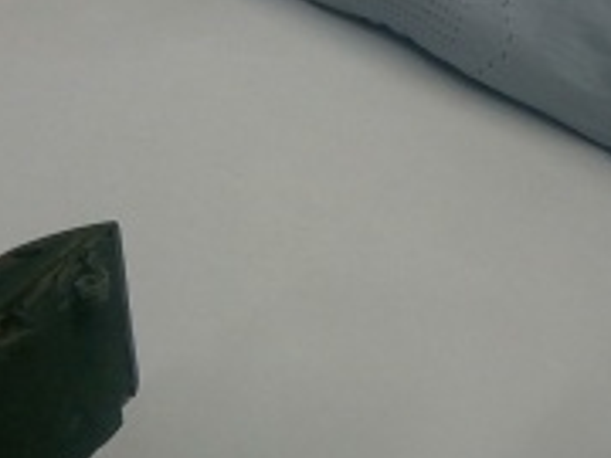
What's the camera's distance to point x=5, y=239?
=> Its depth is about 0.210 m.
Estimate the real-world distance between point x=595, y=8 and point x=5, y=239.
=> Roughly 0.200 m in a straight line.
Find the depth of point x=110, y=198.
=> Close to 0.224 m.
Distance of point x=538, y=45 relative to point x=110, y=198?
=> That's roughly 0.151 m.
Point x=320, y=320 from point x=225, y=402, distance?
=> It comes to 0.033 m.
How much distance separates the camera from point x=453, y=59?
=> Depth: 0.273 m.
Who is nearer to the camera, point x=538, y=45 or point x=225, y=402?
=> Point x=225, y=402 is closer to the camera.
